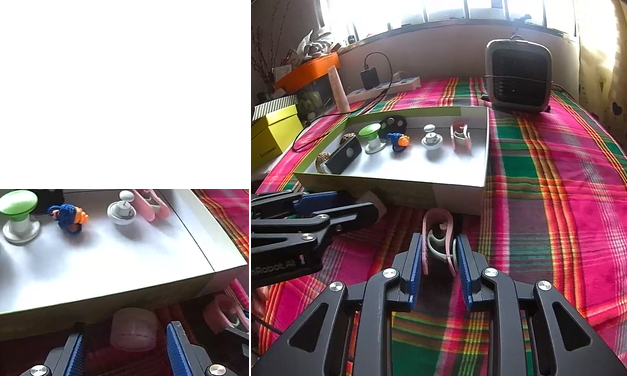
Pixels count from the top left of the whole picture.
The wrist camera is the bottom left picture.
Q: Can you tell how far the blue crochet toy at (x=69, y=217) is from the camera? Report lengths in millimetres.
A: Roughly 173 mm.
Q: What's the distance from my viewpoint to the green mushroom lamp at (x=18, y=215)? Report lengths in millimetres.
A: 144 mm or so.
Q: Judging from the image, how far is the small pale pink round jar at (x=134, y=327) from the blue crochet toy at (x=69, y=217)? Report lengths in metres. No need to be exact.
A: It's about 0.11 m.
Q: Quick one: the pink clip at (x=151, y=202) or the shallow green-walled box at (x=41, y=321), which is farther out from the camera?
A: The more distant is the pink clip.
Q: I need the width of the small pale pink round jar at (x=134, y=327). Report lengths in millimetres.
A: I'd say 26 mm.
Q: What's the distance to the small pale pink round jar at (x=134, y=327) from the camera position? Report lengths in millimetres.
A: I'd estimate 118 mm.
